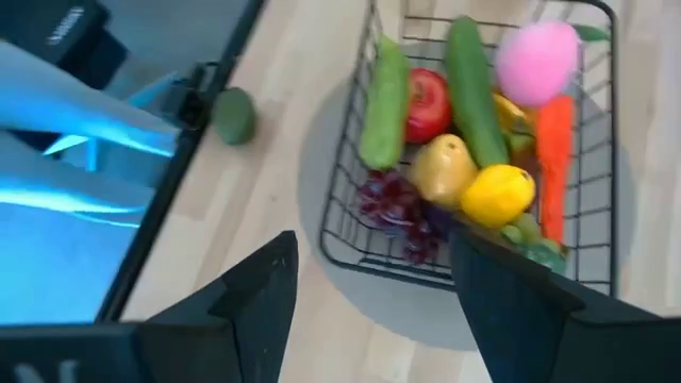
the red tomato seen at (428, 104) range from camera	14.2 inches
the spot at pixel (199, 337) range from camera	1.8 inches
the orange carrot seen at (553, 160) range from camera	12.1 inches
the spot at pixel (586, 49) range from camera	17.1 inches
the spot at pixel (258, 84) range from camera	19.0 inches
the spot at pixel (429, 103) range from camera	14.2 inches
